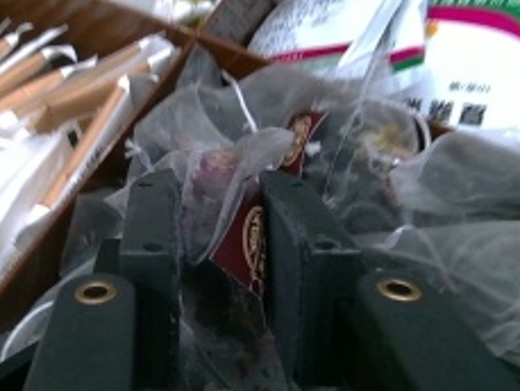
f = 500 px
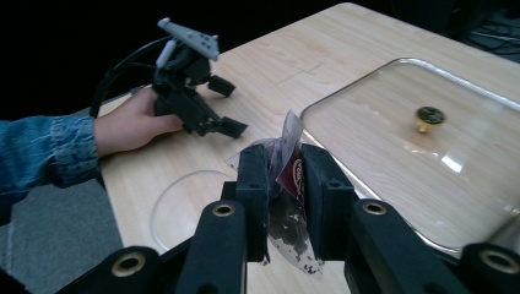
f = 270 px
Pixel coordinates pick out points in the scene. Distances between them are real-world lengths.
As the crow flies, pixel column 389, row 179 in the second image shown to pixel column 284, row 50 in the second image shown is 0.319 m.
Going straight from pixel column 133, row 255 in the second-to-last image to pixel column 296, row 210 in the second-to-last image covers 0.029 m.
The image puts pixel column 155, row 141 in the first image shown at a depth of 0.127 m.
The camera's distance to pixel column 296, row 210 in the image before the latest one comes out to 0.086 m.
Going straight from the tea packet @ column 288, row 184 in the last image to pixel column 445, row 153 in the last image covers 0.309 m.
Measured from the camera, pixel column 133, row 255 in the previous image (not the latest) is 0.071 m away.
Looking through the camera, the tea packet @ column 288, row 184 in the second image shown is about 0.091 m away.
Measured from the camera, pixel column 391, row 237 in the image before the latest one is 0.133 m away.
